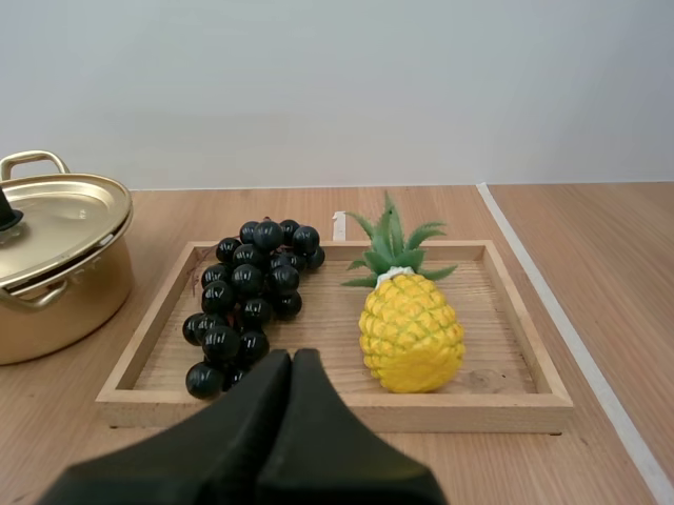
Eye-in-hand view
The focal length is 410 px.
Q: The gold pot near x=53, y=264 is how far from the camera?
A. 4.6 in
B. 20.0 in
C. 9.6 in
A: C
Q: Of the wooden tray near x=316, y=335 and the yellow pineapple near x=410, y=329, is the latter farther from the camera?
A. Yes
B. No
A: B
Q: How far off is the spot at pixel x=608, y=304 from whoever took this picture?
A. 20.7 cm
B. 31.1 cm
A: B
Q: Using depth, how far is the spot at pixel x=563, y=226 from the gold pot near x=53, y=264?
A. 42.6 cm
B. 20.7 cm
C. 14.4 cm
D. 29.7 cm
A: A
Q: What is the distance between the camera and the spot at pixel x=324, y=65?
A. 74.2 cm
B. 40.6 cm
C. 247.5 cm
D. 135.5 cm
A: B
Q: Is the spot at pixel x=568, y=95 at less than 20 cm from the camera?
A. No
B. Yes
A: A
